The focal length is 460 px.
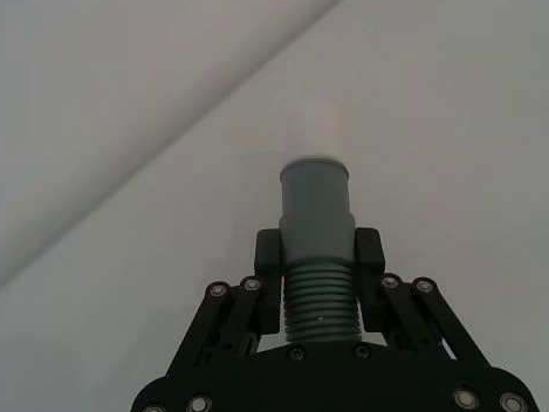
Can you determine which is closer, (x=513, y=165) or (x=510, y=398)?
(x=510, y=398)

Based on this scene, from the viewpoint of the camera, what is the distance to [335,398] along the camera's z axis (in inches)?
3.66

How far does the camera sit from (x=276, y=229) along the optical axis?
0.516ft

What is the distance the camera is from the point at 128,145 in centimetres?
21.6

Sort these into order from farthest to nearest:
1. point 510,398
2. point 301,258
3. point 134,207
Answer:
point 134,207 → point 301,258 → point 510,398

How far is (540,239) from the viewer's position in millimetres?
179

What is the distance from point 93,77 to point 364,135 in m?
0.125

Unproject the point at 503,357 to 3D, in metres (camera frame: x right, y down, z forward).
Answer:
(0.081, 0.053, 0.157)

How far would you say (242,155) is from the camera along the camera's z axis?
20.4 centimetres

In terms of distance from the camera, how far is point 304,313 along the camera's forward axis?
0.461 ft

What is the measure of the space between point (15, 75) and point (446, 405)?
20.4cm

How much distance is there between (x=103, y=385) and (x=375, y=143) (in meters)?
0.143

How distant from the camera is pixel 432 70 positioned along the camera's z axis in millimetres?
224

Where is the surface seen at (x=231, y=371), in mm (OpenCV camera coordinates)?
(-9, 36, 101)

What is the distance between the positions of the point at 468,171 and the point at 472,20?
0.100m

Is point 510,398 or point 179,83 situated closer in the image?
point 510,398

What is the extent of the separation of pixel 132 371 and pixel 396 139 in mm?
141

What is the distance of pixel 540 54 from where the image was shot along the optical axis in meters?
0.227

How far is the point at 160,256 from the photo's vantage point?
0.183 meters

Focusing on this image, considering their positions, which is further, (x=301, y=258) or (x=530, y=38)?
(x=530, y=38)

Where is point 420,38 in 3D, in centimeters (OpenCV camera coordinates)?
(7.7, -8.8, 23.5)

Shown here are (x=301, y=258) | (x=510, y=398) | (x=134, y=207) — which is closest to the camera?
(x=510, y=398)

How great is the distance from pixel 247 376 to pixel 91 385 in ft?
0.291
